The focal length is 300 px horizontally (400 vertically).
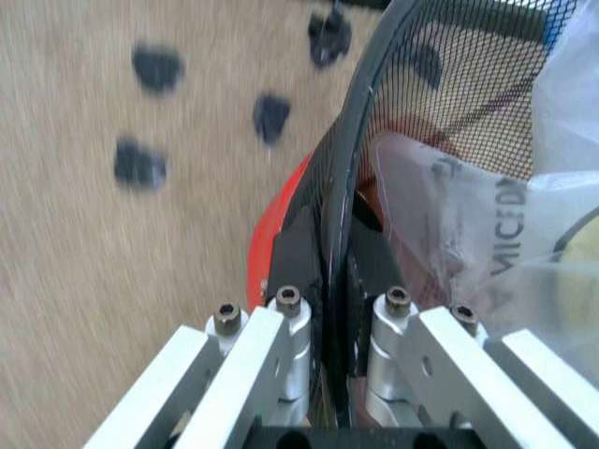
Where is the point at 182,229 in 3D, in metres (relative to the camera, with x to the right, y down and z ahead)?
(-0.148, 0.001, 0.381)

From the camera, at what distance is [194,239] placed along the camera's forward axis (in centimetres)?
38.4

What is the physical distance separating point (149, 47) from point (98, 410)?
33.6cm

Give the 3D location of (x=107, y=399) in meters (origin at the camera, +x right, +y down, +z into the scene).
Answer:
(-0.221, 0.148, 0.344)

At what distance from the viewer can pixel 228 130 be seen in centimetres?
40.9

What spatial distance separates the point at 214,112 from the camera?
0.405 m

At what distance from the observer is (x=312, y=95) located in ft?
1.460

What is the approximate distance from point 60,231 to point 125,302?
0.312ft

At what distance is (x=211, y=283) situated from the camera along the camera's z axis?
1.265 feet

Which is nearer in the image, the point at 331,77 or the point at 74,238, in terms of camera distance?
the point at 74,238

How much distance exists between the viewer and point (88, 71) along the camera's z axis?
36.6cm

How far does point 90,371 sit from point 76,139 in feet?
0.672

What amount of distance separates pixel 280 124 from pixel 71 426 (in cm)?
36.9

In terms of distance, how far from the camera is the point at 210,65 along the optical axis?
40.6 centimetres

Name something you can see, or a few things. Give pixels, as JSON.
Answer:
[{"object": "bag", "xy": [487, 243]}]

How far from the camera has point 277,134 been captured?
1.399ft

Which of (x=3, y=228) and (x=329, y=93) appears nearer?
(x=3, y=228)
